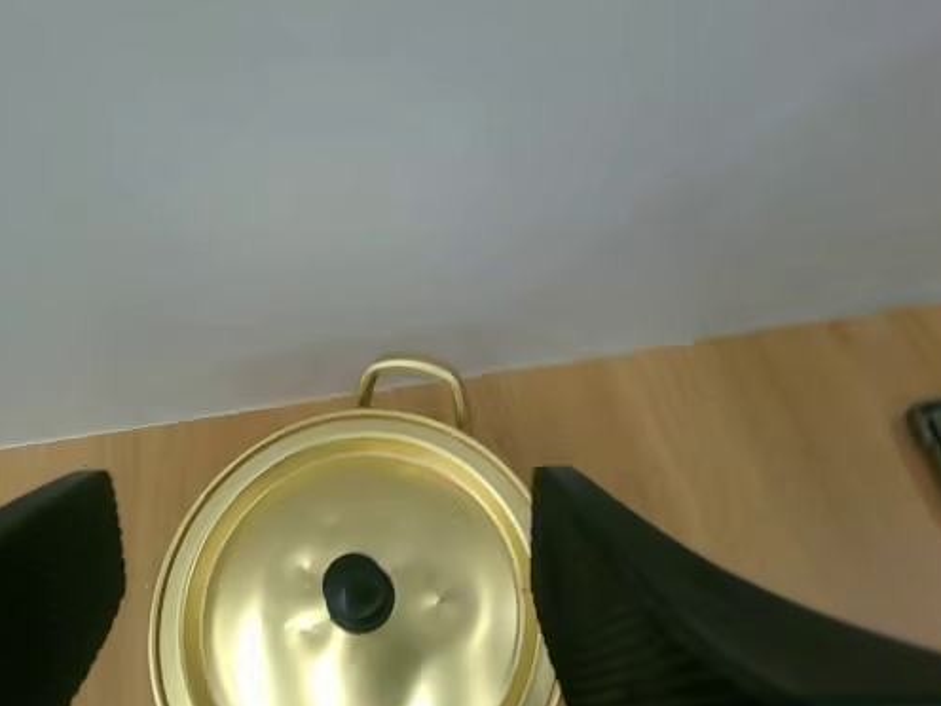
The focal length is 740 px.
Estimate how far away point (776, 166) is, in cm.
30.7
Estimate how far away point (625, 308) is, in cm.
39.0
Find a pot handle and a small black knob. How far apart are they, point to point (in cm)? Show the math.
Pot handle: pixel (397, 363), depth ≈ 34.0 cm
Small black knob: pixel (359, 591), depth ≈ 28.0 cm
Gap across the image ≈ 8.4 cm
Depth gap = 34.0 - 28.0 = 6.0 cm
Total distance = √(gap across the image² + depth gap²) = √(8.4² + 6.0²) = 10.3 cm
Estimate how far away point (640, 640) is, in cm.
7.6
